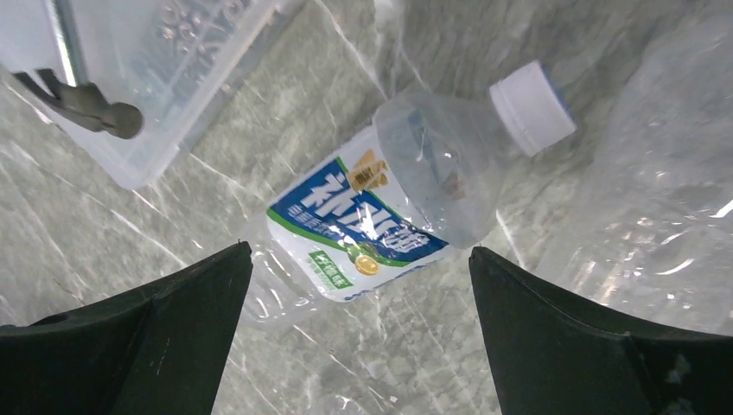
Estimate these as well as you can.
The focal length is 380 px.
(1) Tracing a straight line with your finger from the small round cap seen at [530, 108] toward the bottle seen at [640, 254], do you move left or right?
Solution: right
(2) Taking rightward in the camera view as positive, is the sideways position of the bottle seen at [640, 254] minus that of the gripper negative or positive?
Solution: positive
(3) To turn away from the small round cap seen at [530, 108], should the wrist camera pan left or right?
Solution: left
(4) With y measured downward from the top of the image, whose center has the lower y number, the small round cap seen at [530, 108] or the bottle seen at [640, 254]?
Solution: the small round cap
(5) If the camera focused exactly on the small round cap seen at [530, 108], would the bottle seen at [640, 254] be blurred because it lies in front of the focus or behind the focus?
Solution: behind the focus
